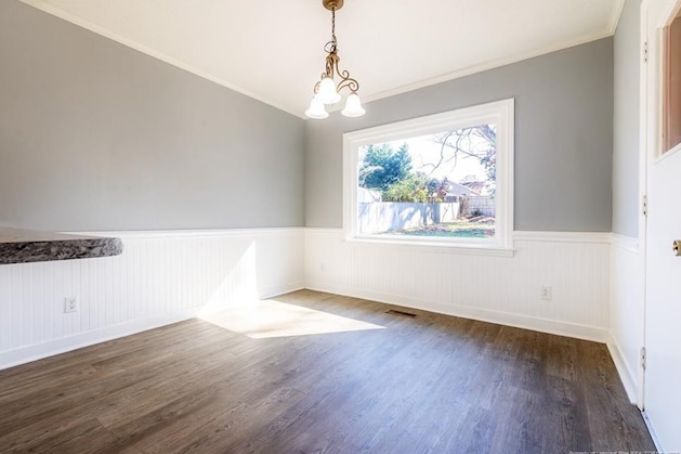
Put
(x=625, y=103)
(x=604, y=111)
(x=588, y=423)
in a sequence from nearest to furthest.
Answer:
(x=588, y=423) < (x=625, y=103) < (x=604, y=111)

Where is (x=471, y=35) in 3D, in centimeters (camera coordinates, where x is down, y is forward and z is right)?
(-162, 256, 110)

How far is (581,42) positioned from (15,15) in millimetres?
4381

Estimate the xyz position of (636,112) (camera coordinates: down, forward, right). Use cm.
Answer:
(-70, 185, 179)

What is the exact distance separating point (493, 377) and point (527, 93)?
252 cm

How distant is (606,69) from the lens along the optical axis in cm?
251

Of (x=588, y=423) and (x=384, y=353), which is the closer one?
(x=588, y=423)

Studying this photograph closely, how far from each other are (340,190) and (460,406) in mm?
2960

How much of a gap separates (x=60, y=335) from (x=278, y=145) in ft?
9.71

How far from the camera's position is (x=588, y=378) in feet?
6.47

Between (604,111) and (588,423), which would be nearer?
(588,423)

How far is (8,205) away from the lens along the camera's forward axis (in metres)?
2.09

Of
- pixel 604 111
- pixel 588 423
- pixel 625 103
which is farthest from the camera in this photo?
pixel 604 111

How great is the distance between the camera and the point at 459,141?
11.0 feet

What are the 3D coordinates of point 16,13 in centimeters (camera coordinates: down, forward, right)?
(-151, 213, -229)

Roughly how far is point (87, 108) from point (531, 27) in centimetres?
368

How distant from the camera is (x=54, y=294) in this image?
228 cm

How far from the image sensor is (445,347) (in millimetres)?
2465

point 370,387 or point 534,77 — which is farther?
point 534,77

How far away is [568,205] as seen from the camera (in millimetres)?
2673

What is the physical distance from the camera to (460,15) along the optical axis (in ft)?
7.62

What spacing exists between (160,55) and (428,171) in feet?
9.85

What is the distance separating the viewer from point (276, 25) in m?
2.44
